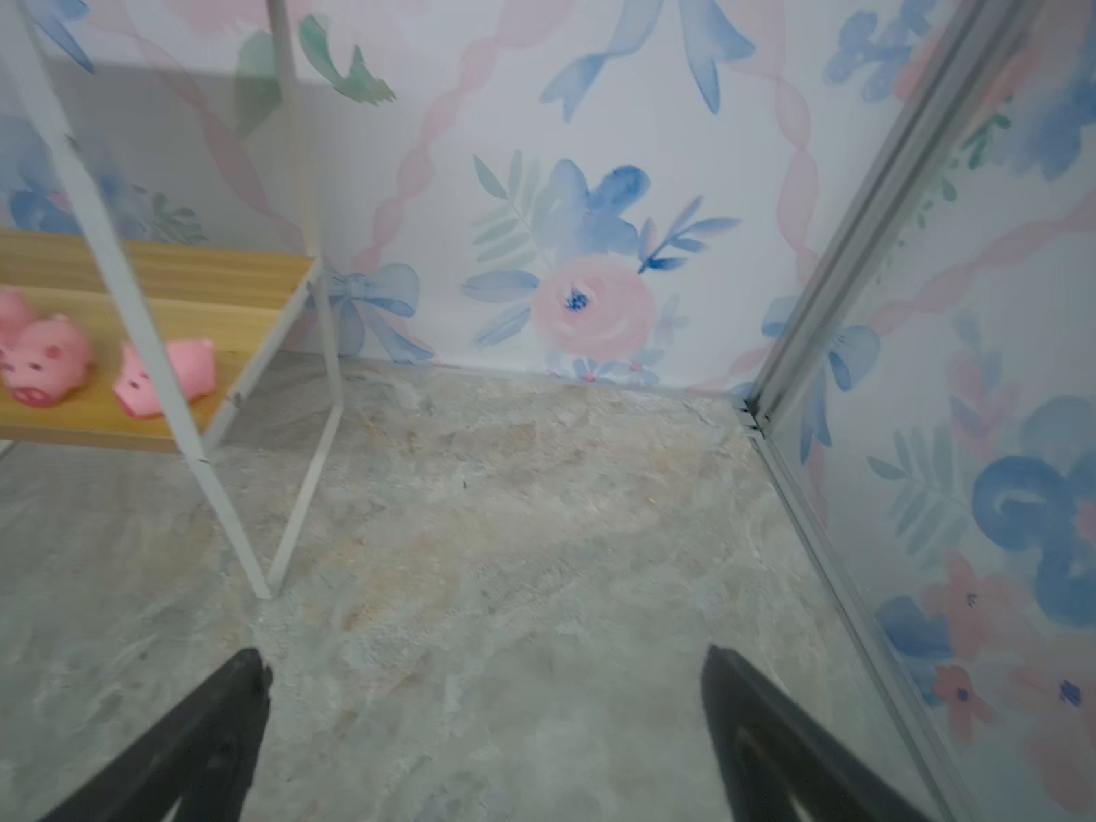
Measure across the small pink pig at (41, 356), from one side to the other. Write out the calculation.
Physical size ≈ 3.7 cm
Edge pixels: (22, 332), (68, 391)
Size in pixels = √((68 − 22)² + (391 − 332)²) = 75 px
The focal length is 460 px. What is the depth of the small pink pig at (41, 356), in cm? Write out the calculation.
Depth = focal length × physical size ÷ size in pixels = 460 × 3.7 ÷ 75 = 22.7 cm
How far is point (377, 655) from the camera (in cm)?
32.3
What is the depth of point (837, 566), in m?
0.435
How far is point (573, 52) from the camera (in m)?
0.393
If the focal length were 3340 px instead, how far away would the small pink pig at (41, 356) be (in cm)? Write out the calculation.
Depth = focal length × physical size ÷ size in pixels = 3340 × 3.7 ÷ 75 = 164.8 cm
